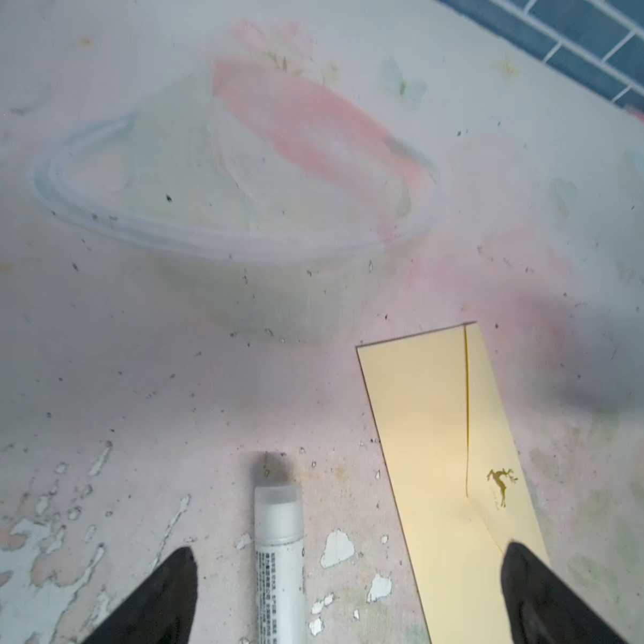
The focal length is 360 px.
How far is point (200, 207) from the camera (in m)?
0.226
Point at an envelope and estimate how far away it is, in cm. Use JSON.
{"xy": [465, 508], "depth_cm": 25.0}
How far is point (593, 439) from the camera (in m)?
0.315
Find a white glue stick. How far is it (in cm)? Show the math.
Position in the image: (276, 499)
Edges: (255, 564), (303, 563)
Size in pixels = √((303 − 255)² + (564 − 563)²) = 48 px
Real size ≈ 2.4 cm
Distance = focal length × real size ÷ size in pixels = 360 × 2.4 ÷ 48 = 18.0 cm
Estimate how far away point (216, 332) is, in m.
0.214
